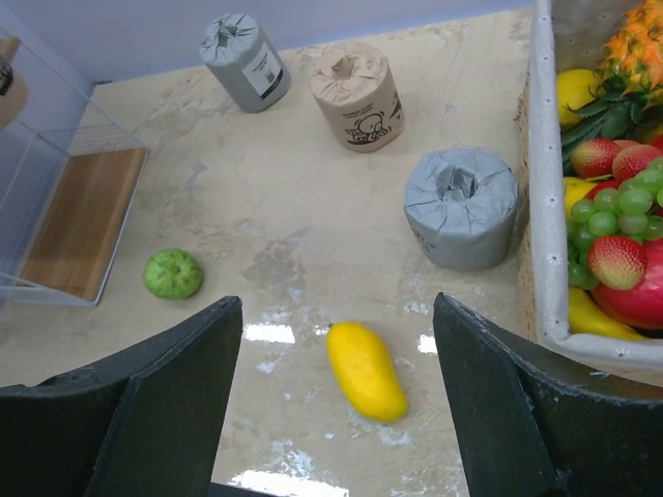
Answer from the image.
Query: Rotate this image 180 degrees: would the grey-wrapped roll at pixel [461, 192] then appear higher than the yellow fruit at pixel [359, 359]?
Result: No
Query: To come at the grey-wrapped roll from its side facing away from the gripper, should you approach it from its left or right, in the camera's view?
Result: Right
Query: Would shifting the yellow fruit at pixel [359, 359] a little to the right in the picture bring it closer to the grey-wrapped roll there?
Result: Yes
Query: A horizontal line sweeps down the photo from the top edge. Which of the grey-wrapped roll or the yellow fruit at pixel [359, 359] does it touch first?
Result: The grey-wrapped roll
